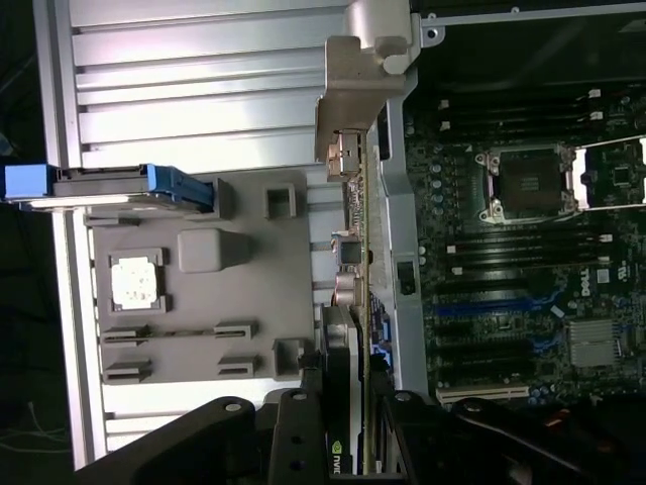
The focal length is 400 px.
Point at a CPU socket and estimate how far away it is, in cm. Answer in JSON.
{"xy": [528, 179], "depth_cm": 38.3}
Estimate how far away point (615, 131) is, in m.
0.383
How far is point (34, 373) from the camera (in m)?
1.246
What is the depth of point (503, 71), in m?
0.343
